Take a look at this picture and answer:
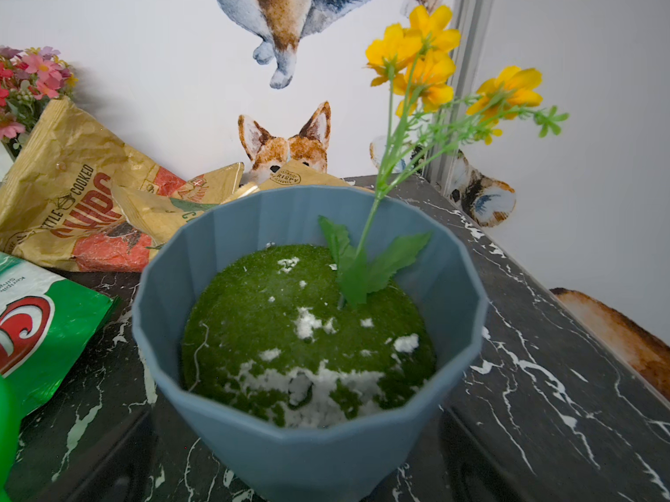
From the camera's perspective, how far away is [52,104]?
0.976 ft

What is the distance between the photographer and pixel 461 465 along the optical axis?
0.088m

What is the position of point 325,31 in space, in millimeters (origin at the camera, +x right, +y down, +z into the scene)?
(-16, -280, 407)

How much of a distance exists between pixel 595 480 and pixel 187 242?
0.253 metres

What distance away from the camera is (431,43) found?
0.518 feet

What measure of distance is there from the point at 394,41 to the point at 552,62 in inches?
10.75

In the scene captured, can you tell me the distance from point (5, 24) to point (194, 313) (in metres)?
0.488

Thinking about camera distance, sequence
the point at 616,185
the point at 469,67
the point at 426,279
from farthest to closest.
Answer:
the point at 469,67 → the point at 616,185 → the point at 426,279

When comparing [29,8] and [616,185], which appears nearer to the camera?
[616,185]

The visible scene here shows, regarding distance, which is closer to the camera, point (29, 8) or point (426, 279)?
point (426, 279)

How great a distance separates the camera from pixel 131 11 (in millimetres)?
348

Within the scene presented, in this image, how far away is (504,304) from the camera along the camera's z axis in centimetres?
28.0

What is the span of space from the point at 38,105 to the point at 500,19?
0.568 m

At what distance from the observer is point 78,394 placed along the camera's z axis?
0.194 metres

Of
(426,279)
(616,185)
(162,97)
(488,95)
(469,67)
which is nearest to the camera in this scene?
(426,279)

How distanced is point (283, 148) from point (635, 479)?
0.471 meters

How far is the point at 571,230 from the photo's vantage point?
33.5cm

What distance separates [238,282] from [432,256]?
101 mm

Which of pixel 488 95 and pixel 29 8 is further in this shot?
pixel 29 8

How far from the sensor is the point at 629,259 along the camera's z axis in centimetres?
28.9

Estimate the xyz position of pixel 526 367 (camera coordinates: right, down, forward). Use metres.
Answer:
(0.137, 0.079, 0.233)

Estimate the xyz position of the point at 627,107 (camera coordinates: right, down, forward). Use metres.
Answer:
(0.240, -0.112, 0.281)

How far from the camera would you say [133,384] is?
7.99 inches
